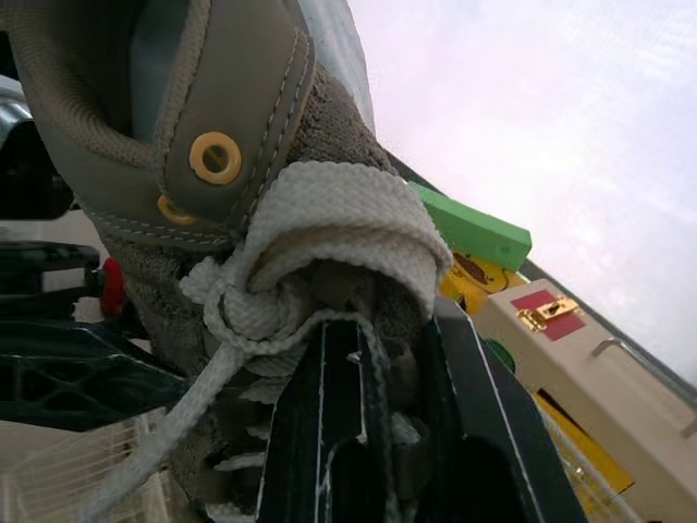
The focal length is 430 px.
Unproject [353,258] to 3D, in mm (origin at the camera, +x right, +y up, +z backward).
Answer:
(1, 1, -68)

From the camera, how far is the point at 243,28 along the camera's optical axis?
0.072m

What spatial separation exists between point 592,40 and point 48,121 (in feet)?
2.385

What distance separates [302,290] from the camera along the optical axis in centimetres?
7.8

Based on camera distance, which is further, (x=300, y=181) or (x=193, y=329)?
(x=193, y=329)

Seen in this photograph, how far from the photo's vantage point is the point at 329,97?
80 mm

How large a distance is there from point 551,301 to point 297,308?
1.573 ft

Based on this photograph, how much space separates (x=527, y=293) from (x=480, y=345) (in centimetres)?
45.4

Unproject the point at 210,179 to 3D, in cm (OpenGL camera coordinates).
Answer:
(-2.5, 1.5, -7.6)

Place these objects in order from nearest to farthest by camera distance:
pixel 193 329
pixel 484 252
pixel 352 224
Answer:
pixel 352 224
pixel 193 329
pixel 484 252

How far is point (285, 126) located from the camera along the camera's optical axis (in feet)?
0.247

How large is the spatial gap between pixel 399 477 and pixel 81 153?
0.083 meters

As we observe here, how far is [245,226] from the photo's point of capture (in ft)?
0.274

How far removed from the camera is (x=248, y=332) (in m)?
0.077

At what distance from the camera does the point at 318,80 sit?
8.0 centimetres

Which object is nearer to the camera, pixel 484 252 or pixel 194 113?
pixel 194 113

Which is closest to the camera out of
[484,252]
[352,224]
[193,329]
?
[352,224]

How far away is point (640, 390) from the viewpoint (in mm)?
410

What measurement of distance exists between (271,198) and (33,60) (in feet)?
0.204

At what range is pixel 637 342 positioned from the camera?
24.22 inches

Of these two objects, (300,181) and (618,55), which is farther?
(618,55)

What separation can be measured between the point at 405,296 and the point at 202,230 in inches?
1.69

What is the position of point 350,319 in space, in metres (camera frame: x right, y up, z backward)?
(0.000, -0.010, -0.077)
